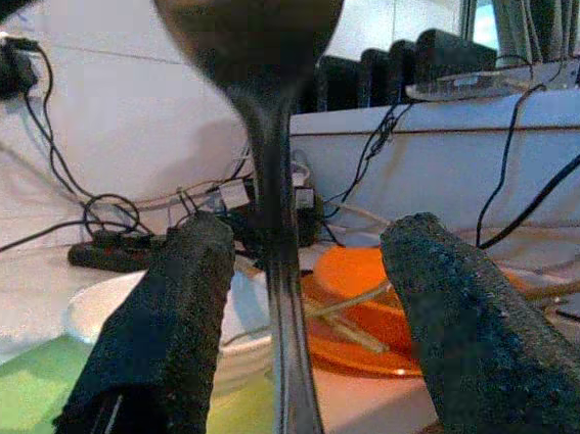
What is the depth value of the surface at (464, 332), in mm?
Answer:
70
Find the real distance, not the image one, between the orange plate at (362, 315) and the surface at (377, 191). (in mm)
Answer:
337
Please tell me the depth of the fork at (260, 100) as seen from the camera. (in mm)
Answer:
87
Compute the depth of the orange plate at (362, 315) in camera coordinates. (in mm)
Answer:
314
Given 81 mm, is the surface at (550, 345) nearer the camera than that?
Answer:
Yes.
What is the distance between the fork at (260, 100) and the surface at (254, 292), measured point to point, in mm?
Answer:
232
